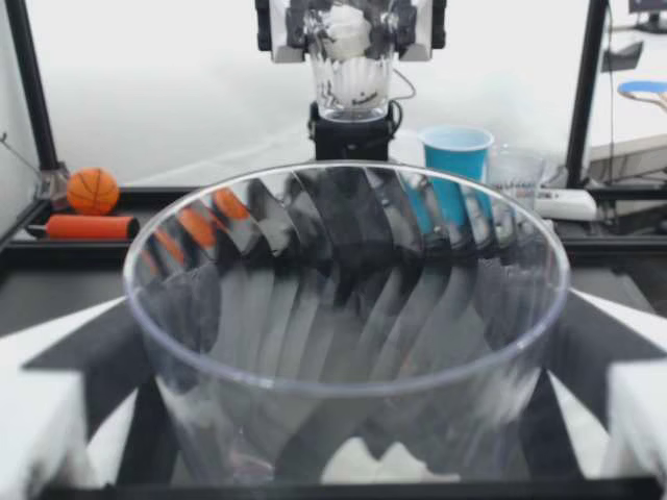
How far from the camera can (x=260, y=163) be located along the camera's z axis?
1071 millimetres

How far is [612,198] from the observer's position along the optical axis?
0.930 meters

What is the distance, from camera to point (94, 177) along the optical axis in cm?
88.0

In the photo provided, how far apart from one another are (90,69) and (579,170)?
2.268ft

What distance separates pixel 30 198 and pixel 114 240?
0.184 metres

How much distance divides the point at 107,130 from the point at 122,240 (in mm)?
228

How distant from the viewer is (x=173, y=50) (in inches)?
36.97

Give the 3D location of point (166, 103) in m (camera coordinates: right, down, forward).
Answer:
(-0.274, -0.208, 0.969)

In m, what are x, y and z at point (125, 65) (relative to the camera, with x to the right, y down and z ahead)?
(-0.317, -0.252, 0.923)

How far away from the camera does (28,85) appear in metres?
0.867

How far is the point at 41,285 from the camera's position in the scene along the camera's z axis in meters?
0.739

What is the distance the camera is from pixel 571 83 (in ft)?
3.095

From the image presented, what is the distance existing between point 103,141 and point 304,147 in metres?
0.310

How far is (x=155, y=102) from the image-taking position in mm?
963

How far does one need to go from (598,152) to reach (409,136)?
0.304 m

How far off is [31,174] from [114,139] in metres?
0.123

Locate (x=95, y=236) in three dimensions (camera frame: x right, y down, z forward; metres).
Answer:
(-0.316, -0.011, 0.813)

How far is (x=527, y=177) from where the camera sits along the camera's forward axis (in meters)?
0.832
